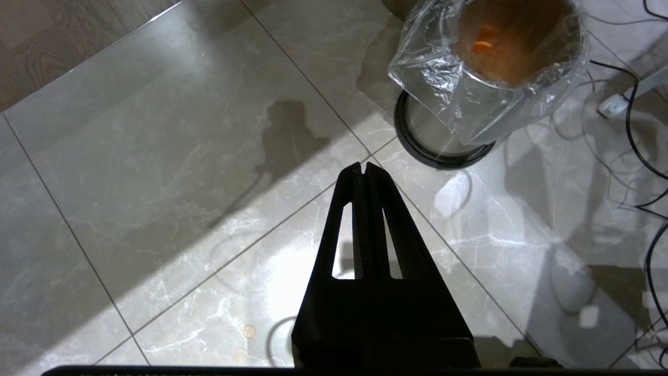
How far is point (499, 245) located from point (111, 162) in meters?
0.854

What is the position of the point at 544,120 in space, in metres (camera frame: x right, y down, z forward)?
(0.473, -0.166, 0.760)

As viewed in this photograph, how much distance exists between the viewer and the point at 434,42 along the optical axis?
1.460 feet

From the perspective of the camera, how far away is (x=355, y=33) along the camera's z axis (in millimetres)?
824

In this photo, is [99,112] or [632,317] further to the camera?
[99,112]

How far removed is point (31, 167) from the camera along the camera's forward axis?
0.750 meters

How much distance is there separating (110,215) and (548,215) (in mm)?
928

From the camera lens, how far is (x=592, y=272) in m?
0.678

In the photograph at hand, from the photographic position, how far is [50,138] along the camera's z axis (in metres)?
0.765

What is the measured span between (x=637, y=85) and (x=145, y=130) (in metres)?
1.029

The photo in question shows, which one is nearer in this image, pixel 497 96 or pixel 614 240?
pixel 497 96

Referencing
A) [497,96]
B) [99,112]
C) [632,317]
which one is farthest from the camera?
[99,112]

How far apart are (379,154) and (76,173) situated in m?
0.673

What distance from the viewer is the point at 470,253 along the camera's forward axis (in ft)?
2.265

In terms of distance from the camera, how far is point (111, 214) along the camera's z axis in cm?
71.8

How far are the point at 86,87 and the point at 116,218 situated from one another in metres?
0.338

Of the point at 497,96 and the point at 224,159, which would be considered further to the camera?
the point at 224,159

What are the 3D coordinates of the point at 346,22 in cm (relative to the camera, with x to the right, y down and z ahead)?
(2.9, -42.3, 83.3)

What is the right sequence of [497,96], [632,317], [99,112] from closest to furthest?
[497,96]
[632,317]
[99,112]

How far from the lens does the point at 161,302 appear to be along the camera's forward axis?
67.5 cm

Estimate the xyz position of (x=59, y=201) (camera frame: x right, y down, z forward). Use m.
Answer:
(-0.599, 0.017, 0.729)

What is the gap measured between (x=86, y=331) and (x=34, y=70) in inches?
25.03

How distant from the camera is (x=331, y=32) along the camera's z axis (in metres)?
0.827
